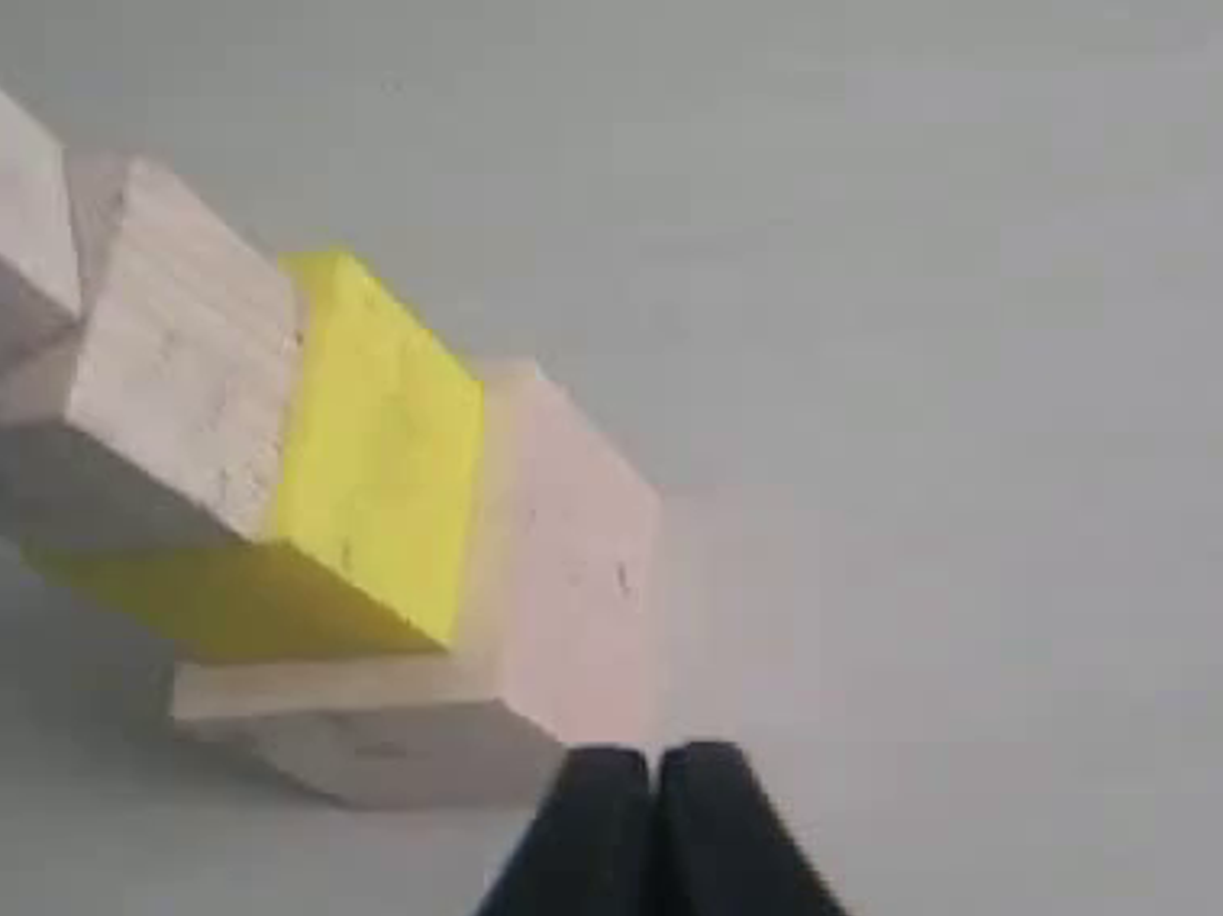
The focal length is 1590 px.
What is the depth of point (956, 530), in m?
0.378
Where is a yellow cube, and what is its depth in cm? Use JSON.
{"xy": [356, 572], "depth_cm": 29.3}
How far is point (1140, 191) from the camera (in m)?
0.398
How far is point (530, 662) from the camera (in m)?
0.329
